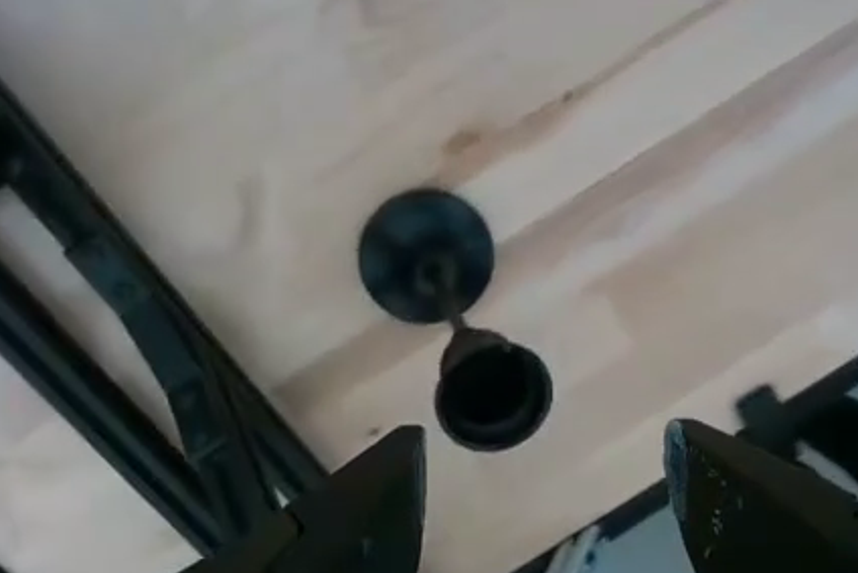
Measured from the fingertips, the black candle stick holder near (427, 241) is 22.8cm away.
